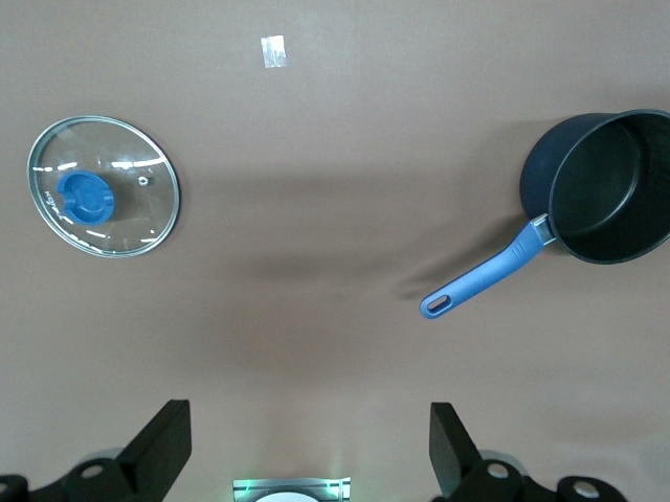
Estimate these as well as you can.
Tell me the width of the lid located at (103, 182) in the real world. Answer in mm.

The lid located at (103, 182): about 171 mm.

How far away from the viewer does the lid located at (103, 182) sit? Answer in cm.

It's about 43.2 cm away.

